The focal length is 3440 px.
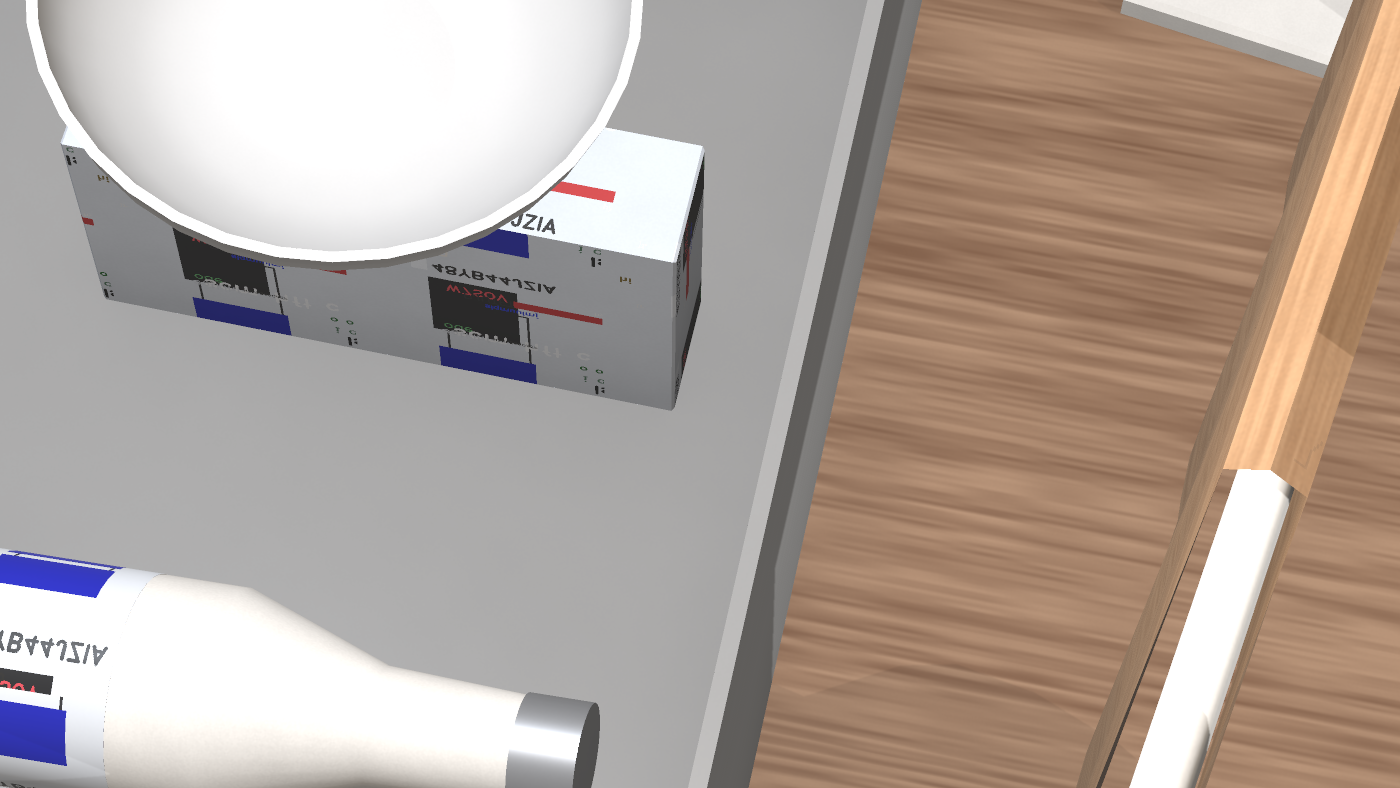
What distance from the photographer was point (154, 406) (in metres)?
1.008

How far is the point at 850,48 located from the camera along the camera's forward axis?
1.058m

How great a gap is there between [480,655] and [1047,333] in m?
0.194

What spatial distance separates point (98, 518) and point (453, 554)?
0.103m

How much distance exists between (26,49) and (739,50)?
219 mm

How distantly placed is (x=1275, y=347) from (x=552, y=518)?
0.519 m

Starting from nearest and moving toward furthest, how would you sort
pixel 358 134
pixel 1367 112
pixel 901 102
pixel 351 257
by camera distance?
1. pixel 1367 112
2. pixel 351 257
3. pixel 358 134
4. pixel 901 102

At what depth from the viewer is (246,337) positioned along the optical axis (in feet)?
3.336

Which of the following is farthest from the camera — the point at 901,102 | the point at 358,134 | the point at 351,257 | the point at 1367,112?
the point at 901,102

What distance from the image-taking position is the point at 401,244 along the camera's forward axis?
908 mm

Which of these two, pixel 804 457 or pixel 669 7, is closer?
pixel 804 457

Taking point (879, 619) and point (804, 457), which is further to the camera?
point (879, 619)

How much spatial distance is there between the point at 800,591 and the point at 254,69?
0.702 ft

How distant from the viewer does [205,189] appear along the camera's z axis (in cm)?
92.0

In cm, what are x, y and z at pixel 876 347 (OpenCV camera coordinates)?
(5.2, -1.4, 101.9)

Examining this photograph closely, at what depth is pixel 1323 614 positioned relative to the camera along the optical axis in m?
0.984

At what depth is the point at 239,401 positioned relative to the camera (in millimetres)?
1008

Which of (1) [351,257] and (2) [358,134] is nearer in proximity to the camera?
(1) [351,257]

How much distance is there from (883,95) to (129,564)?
0.832ft

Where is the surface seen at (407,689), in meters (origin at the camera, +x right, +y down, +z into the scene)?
(-0.073, 0.074, 0.860)

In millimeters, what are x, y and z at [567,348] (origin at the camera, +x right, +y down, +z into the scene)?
(-38, -13, 984)

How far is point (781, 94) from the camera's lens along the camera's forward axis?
105.1 cm

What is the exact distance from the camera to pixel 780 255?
102.8 centimetres
